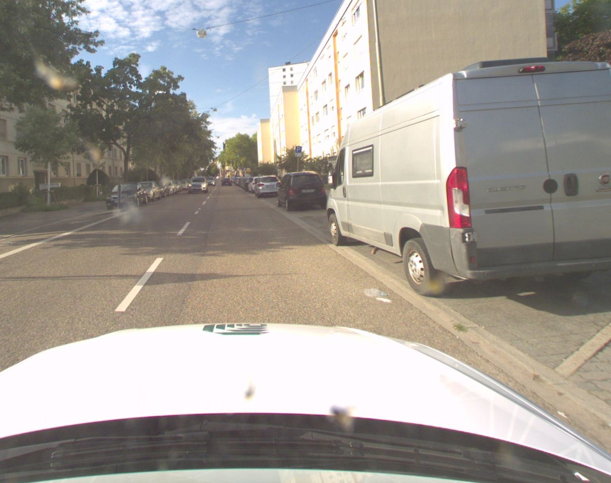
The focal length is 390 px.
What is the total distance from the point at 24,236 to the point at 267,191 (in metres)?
16.7

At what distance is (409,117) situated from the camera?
4.85 metres

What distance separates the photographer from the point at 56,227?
41.3 feet

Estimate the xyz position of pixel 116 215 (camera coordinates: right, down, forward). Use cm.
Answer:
(-810, -98, 1579)

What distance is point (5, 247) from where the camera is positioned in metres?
8.33

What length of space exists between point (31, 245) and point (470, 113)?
30.0ft

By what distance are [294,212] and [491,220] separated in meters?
11.3

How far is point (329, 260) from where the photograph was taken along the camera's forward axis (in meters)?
7.22

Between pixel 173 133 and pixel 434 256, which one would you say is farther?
pixel 173 133

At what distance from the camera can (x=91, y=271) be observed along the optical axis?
6055 millimetres

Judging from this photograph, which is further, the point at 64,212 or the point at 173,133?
the point at 173,133

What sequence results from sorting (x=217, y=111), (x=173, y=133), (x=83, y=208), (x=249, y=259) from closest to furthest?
(x=249, y=259), (x=83, y=208), (x=173, y=133), (x=217, y=111)

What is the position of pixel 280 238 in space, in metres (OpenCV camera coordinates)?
(-0.62, -0.07, 9.50)

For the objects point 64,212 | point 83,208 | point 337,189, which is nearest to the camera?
point 337,189

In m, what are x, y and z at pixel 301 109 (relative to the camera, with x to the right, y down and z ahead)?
(-0.61, -20.92, 61.90)

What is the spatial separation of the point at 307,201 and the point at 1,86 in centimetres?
1114

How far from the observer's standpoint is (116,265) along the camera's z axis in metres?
6.59

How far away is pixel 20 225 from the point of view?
13821mm

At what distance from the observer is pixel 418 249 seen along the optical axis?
5.10 metres

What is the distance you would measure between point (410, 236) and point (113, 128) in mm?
34523

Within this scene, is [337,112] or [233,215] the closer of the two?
[233,215]

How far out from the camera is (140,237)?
31.5 ft

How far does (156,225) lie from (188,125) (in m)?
24.8
